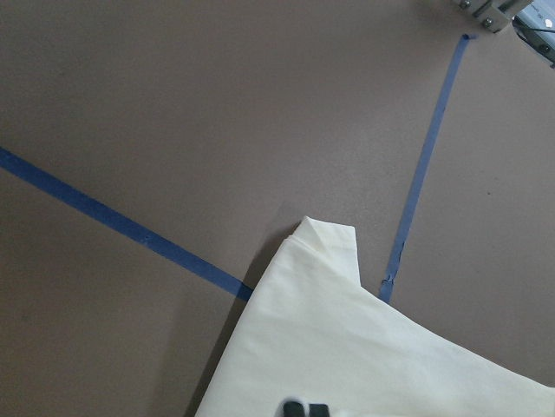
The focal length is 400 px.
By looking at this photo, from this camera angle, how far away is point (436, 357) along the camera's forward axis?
28.8 centimetres

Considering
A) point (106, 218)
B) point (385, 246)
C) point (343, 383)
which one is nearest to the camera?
point (106, 218)

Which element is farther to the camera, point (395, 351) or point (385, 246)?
point (385, 246)

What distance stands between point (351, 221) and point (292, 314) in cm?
8.3

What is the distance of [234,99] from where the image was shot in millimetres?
289

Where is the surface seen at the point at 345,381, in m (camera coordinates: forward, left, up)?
(0.258, -0.043, -0.109)

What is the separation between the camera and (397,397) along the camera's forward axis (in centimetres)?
26.7

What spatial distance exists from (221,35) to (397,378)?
0.275 m

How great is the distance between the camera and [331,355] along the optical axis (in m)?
0.260

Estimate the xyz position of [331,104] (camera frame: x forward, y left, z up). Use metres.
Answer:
(0.322, -0.043, 0.085)

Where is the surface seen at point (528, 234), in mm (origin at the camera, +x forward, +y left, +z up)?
(365, -227, -22)

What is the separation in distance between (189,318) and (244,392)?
0.175 ft

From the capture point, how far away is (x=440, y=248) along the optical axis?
321mm

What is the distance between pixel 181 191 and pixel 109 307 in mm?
80

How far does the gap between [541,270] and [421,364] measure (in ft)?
0.536

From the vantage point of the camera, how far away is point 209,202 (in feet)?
0.853

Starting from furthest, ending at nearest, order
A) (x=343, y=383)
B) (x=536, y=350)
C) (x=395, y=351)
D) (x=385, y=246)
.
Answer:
(x=536, y=350) → (x=385, y=246) → (x=395, y=351) → (x=343, y=383)

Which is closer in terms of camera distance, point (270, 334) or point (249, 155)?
point (270, 334)

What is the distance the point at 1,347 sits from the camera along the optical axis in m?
0.198

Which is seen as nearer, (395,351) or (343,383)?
(343,383)

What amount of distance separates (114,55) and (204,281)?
0.159 metres

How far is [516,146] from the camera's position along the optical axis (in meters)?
0.395

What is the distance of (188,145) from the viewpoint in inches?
10.46
